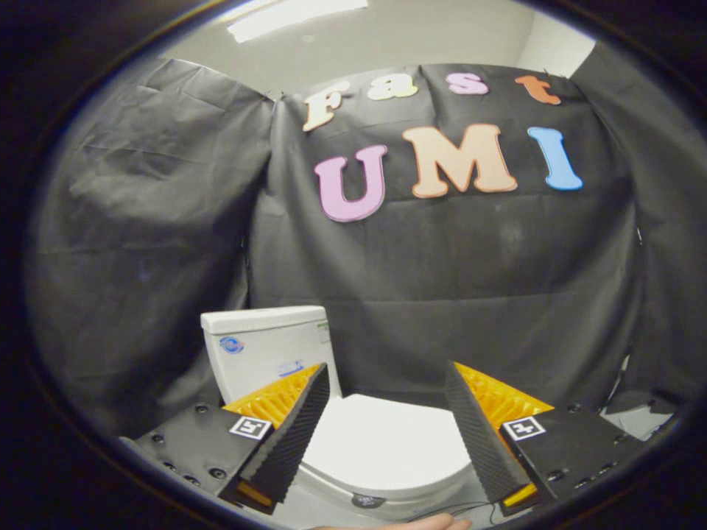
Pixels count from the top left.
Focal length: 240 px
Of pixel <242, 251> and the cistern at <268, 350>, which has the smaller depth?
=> It's the cistern at <268, 350>.
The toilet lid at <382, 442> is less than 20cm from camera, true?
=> No.
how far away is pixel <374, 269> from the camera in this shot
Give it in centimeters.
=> Pixel <374, 269> sits about 78.9cm away.
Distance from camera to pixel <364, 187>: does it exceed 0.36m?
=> Yes.
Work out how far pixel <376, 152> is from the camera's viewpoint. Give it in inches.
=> Roughly 30.2in from the viewpoint.
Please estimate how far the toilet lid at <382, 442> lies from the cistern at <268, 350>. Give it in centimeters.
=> The distance is about 34.1cm.
